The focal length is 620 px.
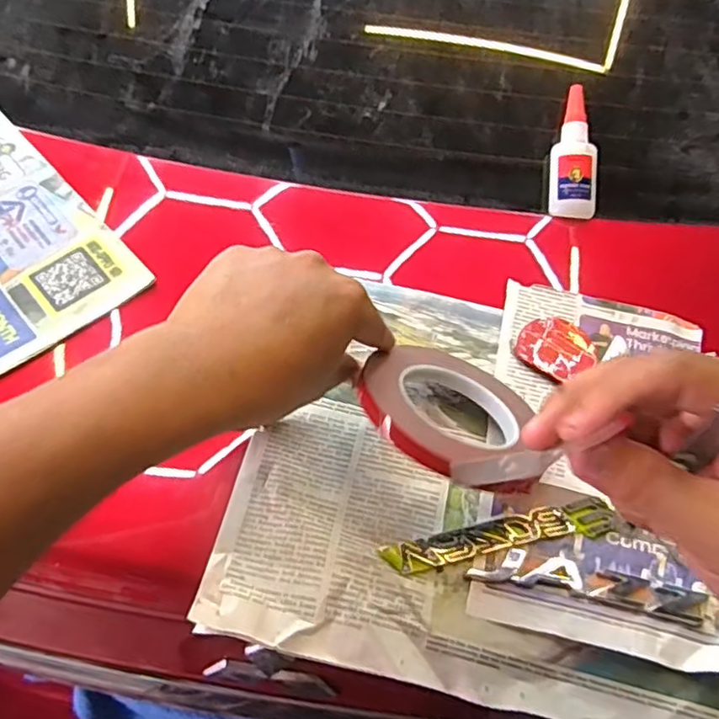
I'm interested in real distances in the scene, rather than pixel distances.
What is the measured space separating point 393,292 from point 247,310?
200 millimetres

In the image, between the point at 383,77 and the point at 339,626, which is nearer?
the point at 339,626

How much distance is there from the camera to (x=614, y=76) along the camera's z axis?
0.572m

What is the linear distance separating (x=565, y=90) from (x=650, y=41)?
0.106m

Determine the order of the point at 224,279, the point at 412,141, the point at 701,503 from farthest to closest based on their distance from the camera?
the point at 412,141
the point at 224,279
the point at 701,503

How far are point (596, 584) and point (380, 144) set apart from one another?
39.5 cm

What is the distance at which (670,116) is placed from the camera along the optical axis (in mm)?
577

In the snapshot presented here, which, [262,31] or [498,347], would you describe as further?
[262,31]

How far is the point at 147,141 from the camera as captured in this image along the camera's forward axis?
0.559 m

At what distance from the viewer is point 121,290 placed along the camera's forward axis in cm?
47.1

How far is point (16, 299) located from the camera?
1.523 feet

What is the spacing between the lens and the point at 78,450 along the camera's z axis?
260 millimetres

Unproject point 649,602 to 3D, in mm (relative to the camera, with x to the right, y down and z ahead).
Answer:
(171, 143, 367)

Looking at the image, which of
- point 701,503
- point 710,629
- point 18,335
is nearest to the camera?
point 701,503

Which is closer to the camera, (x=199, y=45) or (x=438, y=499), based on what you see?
(x=438, y=499)

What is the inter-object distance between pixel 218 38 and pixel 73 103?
146mm

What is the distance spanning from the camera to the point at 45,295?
46.6 centimetres

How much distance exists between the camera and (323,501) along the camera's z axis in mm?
387

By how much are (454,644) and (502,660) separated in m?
0.027

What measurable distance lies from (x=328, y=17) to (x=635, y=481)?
515 millimetres

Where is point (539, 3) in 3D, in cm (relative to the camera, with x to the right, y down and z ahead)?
(16.7, -33.1, 57.9)

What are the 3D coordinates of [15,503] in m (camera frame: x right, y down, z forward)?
(-0.139, 0.058, 0.251)

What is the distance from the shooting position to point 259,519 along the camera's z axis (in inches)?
14.83
